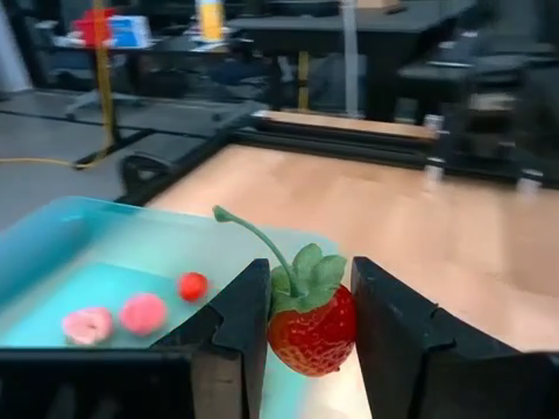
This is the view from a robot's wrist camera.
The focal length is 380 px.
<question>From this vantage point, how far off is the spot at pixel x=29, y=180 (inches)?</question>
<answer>105.4in</answer>
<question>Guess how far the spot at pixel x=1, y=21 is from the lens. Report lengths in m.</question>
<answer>3.858m</answer>
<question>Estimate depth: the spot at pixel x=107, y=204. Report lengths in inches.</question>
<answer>13.6in</answer>
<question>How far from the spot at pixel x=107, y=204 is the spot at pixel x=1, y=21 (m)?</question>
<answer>4.850m</answer>
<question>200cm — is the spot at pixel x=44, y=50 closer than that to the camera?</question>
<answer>no</answer>
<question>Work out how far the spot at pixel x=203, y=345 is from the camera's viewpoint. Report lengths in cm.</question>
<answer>6.1cm</answer>
